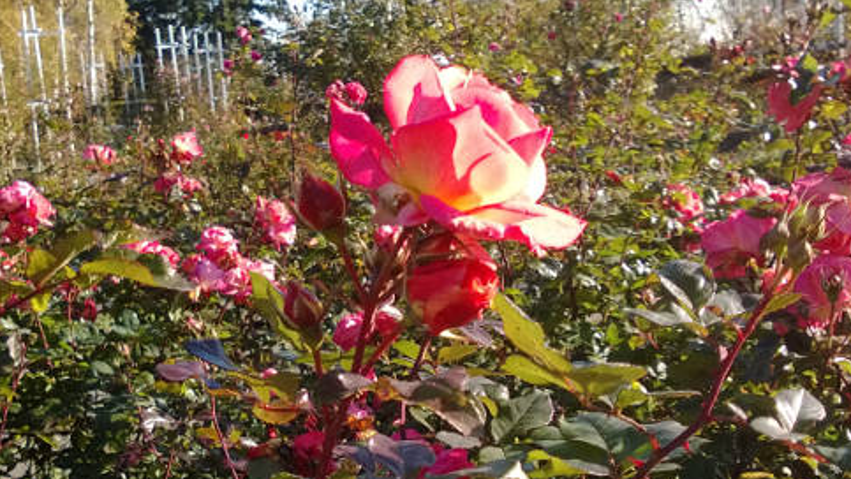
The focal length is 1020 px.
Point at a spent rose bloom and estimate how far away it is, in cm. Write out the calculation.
Pixel: (453, 157)
Opposite edges: (332, 97), (584, 224)
Size in pixels = √((584 - 332)² + (224 - 97)²) = 282 px
Actual size ≈ 11.2 cm
Depth = focal length · actual size / size in pixels = 1020 · 11.2 / 282 = 40.5 cm
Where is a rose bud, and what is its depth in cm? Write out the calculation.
Pixel: (450, 282)
Opposite edges: (427, 326), (474, 243)
Size in pixels = √((474 - 427)² + (326 - 243)²) = 95 px
Actual size ≈ 3.8 cm
Depth = focal length · actual size / size in pixels = 1020 · 3.8 / 95 = 40.8 cm
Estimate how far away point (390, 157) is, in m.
0.42
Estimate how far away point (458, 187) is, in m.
0.40
